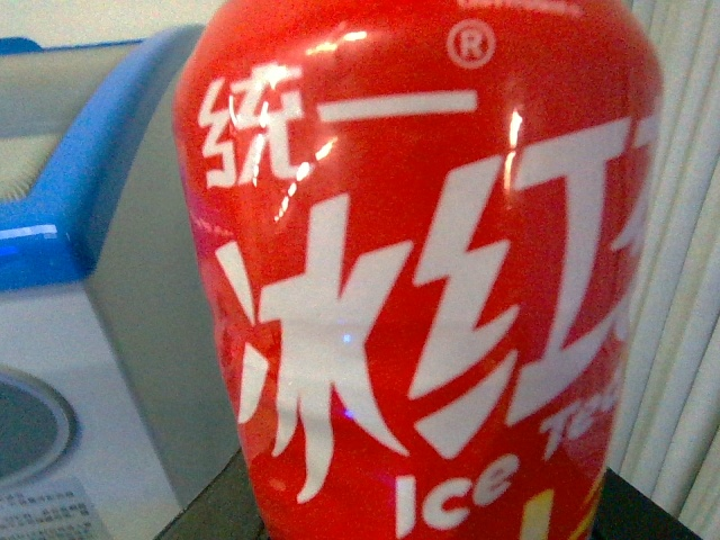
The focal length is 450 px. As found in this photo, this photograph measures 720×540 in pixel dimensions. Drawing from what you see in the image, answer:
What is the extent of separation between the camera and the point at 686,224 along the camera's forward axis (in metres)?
0.402

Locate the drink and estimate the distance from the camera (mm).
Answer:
(428, 293), 52 mm

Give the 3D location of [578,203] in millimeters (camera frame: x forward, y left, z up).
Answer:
(54, -26, 9)

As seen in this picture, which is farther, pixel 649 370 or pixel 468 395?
pixel 649 370

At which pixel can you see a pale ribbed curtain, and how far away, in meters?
(681, 282), 0.417 meters

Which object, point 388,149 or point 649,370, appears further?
point 649,370

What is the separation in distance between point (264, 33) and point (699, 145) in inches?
17.68

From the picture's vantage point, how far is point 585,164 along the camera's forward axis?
5.4 centimetres

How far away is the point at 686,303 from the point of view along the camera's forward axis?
41.6cm

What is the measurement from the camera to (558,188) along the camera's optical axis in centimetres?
5.3

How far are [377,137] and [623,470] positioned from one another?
2.077ft

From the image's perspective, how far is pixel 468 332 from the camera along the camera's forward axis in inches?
2.09

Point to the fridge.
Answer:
(125, 305)

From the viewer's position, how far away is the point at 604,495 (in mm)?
63

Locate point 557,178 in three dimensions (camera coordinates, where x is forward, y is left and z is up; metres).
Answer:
(0.052, -0.023, 0.011)

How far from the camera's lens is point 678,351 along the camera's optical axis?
42.9 cm

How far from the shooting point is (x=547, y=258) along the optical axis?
0.053 metres
